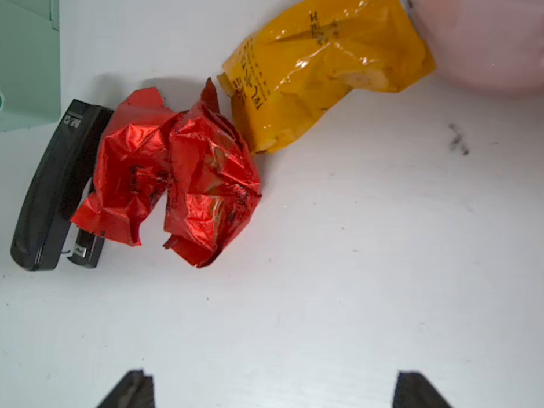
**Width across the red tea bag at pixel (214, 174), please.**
Roughly 46 millimetres.

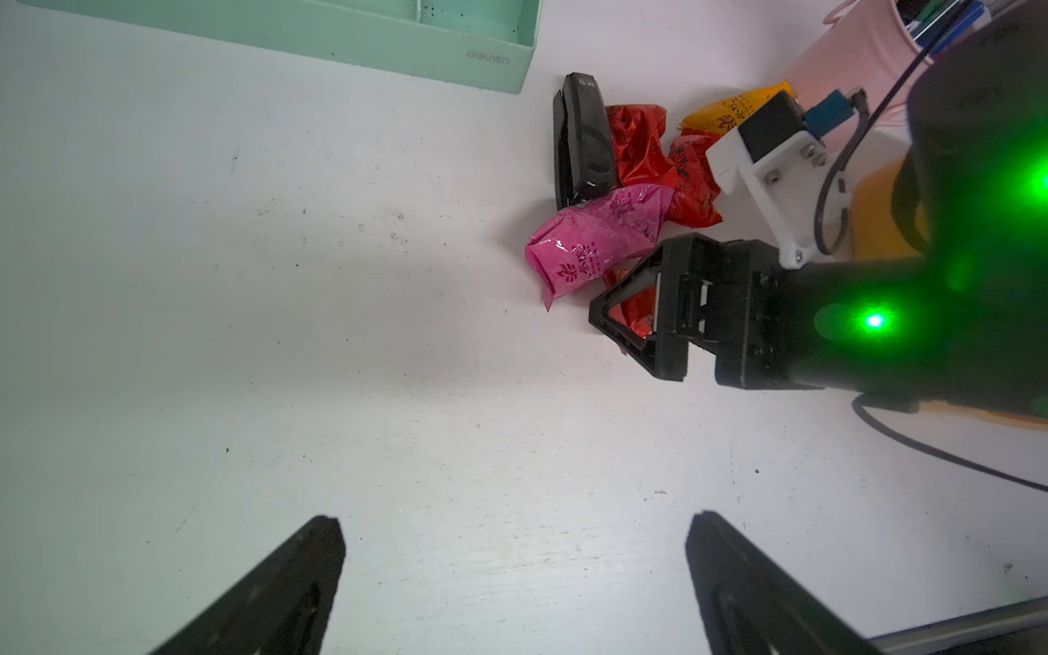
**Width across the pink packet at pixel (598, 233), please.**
Roughly 46 millimetres.

